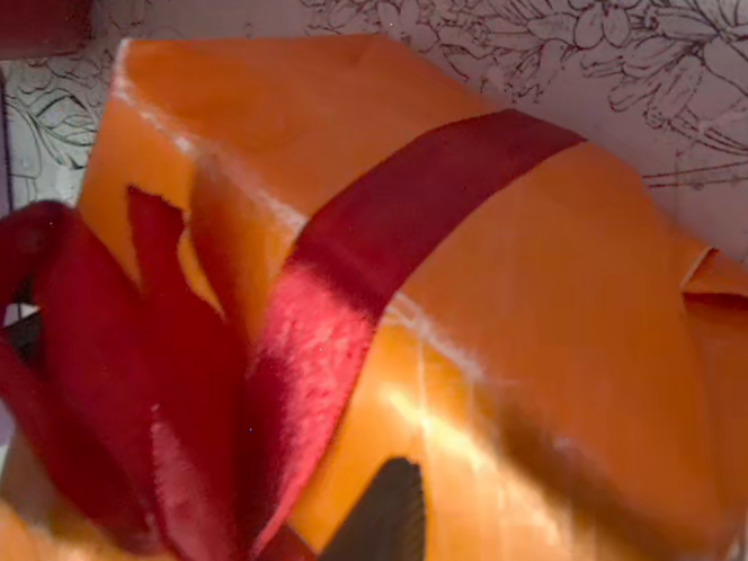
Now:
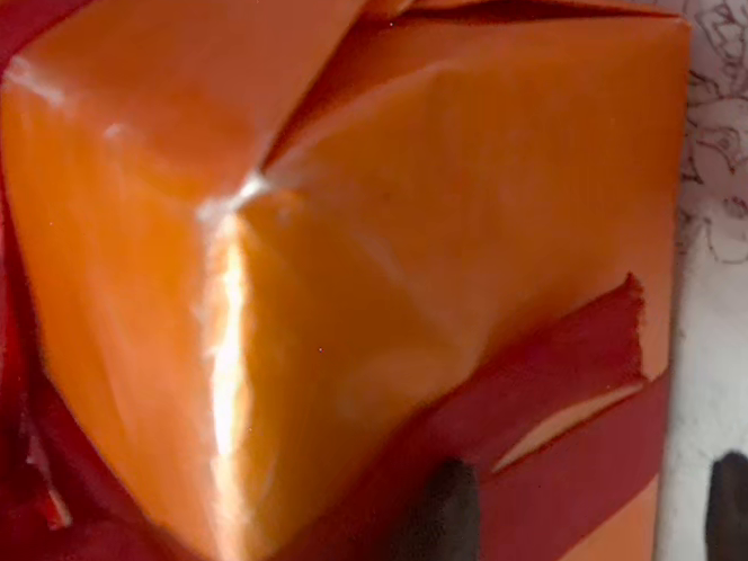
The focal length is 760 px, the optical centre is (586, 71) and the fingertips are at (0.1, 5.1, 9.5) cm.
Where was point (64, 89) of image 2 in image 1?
[481, 365]
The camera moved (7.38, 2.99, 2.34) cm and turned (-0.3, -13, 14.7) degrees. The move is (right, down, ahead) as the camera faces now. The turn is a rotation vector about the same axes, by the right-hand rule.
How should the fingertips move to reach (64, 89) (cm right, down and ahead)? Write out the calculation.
In image 1: (481, 365)
Lens distortion: small
Corrected for the turn = (481, 365) rotated by (0.3, 13, -14.7) degrees = (730, 357)
Shift in x = 730 - 64 = 666 px
Pixels from centre = 730 - 586 = 144 px
Depth = (focal length · move right - pixels from centre · move ahead) / shift = (760 · 7.38 - 144 · 2.34) / 666 = (5608.8 - 336.96) / 666 = 5271.84 / 666 = 7.9 cm
Right of the camera = (x - centre x) · depth / focal length = (64 - 586) · 7.9 / 760 = -5.4 cm
Down from the camera = (y - centre y) · depth / focal length = (89 - 71) · 7.9 / 760 = 0.2 cm
Offset = (right, down, depth) - fingertips = (-5.4, 0.2, 7.9) - (0.1, 5.1, 9.5) = (-5.5, -4.9, -1.6) cm
Between the fingers? no
